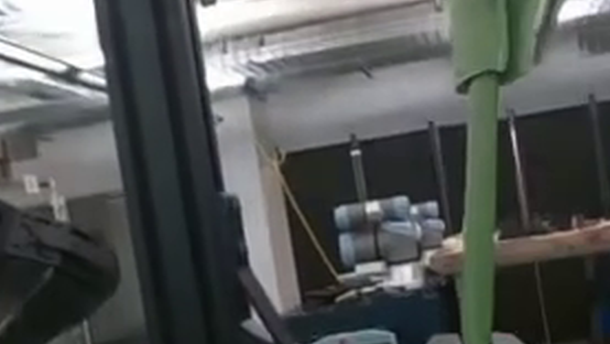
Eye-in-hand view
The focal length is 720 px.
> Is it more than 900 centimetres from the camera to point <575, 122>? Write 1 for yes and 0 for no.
0
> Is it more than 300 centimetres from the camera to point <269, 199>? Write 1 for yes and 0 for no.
1
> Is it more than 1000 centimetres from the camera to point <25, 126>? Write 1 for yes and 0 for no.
0
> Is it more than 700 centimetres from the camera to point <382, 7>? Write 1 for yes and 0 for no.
0
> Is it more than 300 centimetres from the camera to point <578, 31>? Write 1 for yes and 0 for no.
1
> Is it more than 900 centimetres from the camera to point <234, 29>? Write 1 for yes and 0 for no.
0
